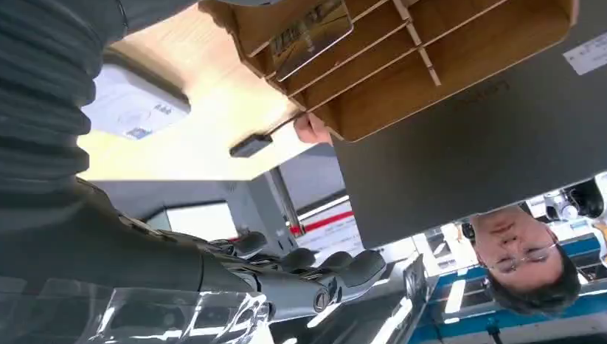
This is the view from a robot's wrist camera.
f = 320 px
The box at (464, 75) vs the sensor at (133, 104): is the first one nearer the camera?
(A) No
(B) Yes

(B) Yes

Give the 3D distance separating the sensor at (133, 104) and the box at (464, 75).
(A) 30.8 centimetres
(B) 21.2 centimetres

(A) 30.8 centimetres

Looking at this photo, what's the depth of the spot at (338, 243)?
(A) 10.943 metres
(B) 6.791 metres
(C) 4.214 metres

(B) 6.791 metres

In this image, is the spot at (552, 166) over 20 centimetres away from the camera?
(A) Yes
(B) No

(A) Yes

